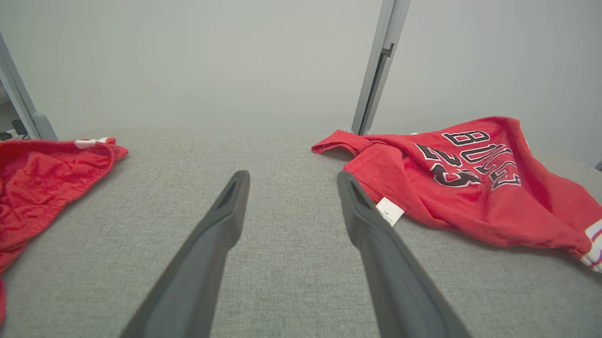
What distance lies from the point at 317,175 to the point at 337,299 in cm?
15.3

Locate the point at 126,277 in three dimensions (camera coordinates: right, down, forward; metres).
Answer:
(-0.137, 0.091, 0.177)

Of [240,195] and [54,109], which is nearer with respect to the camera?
[240,195]

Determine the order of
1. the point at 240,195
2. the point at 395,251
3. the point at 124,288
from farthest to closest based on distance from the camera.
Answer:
the point at 124,288 → the point at 240,195 → the point at 395,251

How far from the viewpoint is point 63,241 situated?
0.645 ft

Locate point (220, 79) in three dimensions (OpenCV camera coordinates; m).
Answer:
(-0.215, -0.232, 0.630)

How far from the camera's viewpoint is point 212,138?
0.382 m

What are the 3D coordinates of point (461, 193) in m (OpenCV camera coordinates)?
(0.197, 0.037, 0.276)

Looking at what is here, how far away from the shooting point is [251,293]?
0.576 feet

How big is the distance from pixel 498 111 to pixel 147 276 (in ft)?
3.113

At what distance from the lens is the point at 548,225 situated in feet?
0.735

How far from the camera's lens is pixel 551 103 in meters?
0.694

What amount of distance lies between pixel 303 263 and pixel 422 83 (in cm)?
66.4

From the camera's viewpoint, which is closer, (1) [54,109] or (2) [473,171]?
(2) [473,171]

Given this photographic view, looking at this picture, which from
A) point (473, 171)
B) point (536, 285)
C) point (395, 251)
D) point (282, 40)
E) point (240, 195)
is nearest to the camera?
point (395, 251)

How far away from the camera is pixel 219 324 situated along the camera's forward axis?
158 mm

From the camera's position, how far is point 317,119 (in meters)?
0.709

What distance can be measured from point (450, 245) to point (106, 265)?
1.026ft

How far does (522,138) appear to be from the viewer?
322 millimetres

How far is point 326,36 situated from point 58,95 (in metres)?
0.775

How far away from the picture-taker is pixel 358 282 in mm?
189

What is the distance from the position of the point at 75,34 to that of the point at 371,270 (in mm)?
834

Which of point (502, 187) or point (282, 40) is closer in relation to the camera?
point (502, 187)
